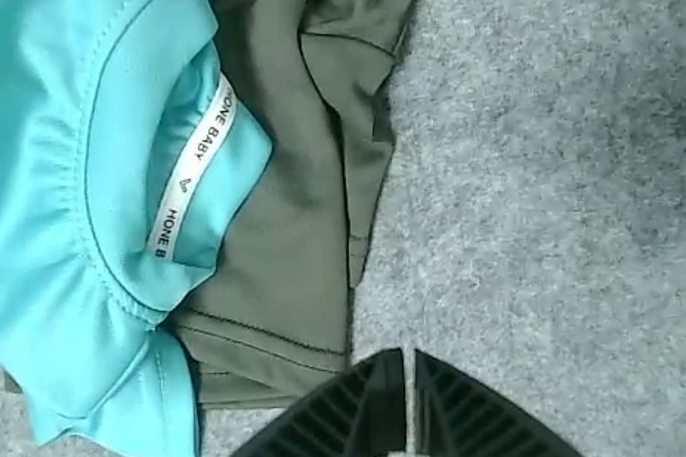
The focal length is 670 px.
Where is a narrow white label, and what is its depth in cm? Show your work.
Position in the image: (213, 127)
Opposite edges: (155, 253), (230, 86)
Size in the image = √((230 − 155)² + (253 − 86)²) = 183 px
Real size ≈ 6.3 cm
Depth = focal length × real size ÷ size in the image = 670 × 6.3 ÷ 183 = 23.1 cm
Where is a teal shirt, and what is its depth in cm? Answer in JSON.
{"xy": [117, 150], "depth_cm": 20.5}
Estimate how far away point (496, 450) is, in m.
0.101
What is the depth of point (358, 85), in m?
0.220
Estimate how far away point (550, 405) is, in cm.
22.9
